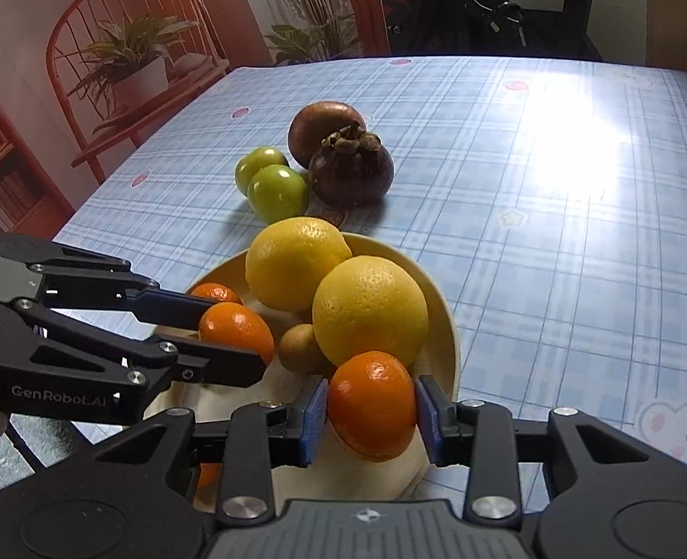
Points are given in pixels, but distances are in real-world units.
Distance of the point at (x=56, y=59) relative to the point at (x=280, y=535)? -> The direct distance between the point at (x=280, y=535) and the point at (x=56, y=59) works out to 1016mm.
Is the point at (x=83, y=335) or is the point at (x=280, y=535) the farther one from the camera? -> Comparing how far the point at (x=83, y=335) and the point at (x=280, y=535) are from the camera, the farther is the point at (x=83, y=335).
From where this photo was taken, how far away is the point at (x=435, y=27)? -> The camera sees the point at (x=435, y=27) at a depth of 1055mm.
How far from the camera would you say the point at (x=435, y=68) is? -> Along the camera's viewing axis, the point at (x=435, y=68) is 455mm out.
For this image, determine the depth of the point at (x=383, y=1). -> The point at (x=383, y=1) has a depth from the camera of 1110mm.
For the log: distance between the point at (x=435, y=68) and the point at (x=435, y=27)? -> Straight-line distance, the point at (x=435, y=68) to the point at (x=435, y=27): 780mm.
